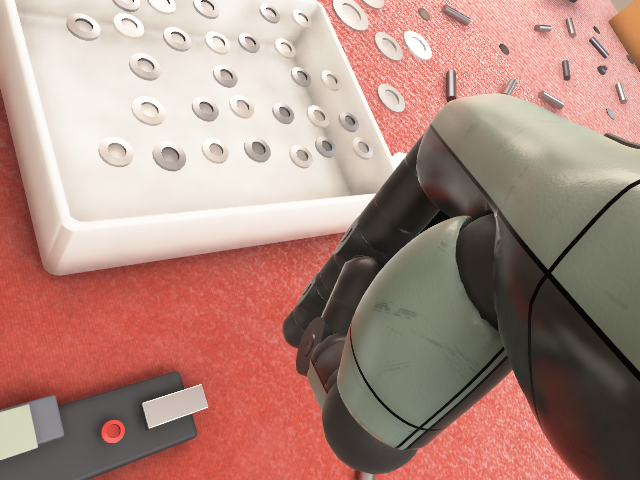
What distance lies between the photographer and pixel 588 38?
4.839 feet

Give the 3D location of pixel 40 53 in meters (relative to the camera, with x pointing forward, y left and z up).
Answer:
(0.504, 0.269, 0.179)

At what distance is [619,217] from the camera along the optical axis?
0.215 feet

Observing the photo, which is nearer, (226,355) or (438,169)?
(438,169)

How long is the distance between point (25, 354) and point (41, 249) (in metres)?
0.082

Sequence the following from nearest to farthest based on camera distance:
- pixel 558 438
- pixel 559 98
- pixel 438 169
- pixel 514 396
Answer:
pixel 558 438, pixel 438 169, pixel 514 396, pixel 559 98

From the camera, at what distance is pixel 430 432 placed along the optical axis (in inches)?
4.00

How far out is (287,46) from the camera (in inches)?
22.76

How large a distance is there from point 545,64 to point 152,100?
105.8cm

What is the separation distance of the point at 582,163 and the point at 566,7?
168.9cm

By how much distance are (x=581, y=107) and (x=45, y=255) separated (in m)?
1.199

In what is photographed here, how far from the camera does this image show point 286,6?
633 millimetres

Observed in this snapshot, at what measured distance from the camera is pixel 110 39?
1.826 ft

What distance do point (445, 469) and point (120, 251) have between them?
0.402 meters

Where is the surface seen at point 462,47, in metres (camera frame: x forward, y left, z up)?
(1.020, -0.277, 0.375)

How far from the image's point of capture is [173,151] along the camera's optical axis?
43.6 centimetres

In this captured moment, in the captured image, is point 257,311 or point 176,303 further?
point 257,311

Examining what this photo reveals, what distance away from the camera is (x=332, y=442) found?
0.364 ft

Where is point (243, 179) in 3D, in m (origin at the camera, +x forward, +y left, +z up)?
(0.572, 0.083, 0.066)

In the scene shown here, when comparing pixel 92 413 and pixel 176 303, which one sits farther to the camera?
pixel 176 303

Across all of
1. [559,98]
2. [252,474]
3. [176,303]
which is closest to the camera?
[252,474]

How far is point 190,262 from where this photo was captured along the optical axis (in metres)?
0.503

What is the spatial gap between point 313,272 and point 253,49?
0.244m
